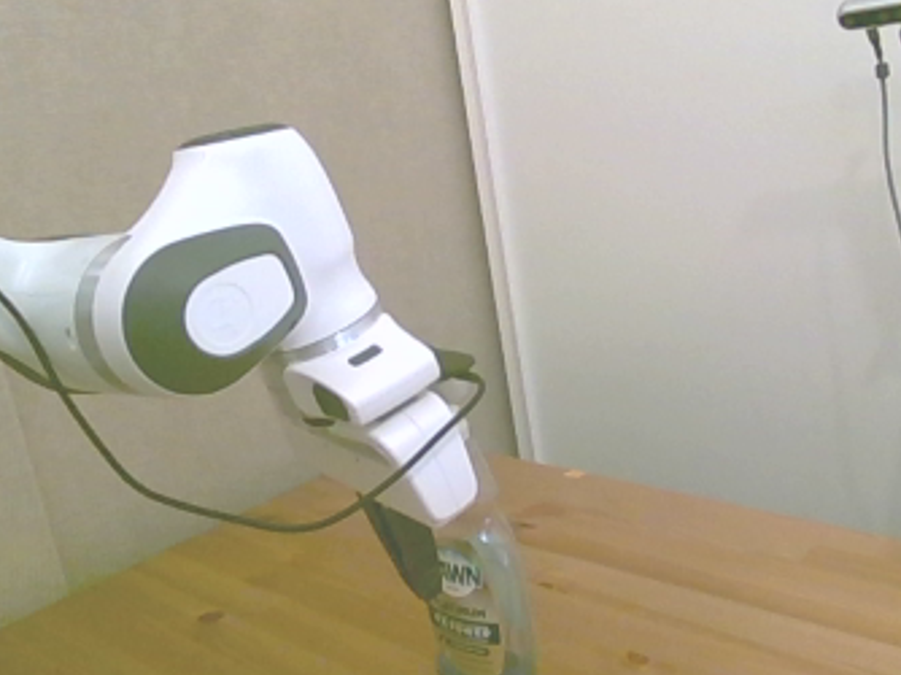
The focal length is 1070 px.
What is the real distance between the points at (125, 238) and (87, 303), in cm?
4.1
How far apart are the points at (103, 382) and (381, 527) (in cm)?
22.8
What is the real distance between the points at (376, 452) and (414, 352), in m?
0.07
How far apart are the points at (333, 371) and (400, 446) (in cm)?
6.2
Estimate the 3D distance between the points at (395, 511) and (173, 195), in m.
0.25
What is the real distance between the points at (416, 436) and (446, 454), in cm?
2.3
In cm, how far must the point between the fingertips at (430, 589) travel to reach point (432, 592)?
1.3
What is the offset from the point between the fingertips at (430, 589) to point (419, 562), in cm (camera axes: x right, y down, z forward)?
-0.4, -2.6, -2.9
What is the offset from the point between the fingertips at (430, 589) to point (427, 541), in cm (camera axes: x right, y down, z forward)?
0.2, -4.1, -2.9
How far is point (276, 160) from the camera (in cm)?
61.3
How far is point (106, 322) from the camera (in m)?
0.56
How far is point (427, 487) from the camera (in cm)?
63.3
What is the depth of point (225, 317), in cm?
56.9
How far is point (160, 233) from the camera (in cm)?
57.0
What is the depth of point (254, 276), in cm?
58.1
